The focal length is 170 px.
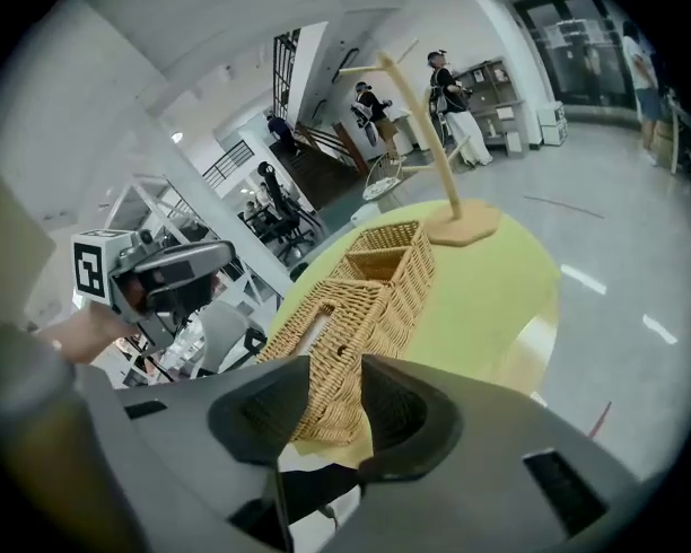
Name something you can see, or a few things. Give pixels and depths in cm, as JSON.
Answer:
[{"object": "lid", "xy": [316, 323], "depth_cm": 20.8}, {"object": "wooden stand", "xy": [440, 165], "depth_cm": 24.2}]

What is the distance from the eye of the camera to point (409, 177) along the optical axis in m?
1.916

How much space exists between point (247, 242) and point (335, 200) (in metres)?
2.215

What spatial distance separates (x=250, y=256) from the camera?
1.608m

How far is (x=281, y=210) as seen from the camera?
1866 mm

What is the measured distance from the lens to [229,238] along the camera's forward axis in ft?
4.774

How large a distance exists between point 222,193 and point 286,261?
5.857 metres

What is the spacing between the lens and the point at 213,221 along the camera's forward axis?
4.367 ft

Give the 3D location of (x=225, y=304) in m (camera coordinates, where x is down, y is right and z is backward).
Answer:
(0.158, -0.664, -0.816)

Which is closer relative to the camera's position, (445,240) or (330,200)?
(445,240)

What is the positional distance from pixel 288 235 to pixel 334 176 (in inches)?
96.38

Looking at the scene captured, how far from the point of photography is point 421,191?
2.032 m

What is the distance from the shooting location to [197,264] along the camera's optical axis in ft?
0.467

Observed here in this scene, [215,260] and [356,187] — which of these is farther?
[356,187]

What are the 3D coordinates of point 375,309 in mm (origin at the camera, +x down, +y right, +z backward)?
(33, 30, -167)

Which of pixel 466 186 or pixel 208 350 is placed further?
pixel 466 186

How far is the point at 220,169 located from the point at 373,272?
7.711 meters

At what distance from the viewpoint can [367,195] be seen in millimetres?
1653
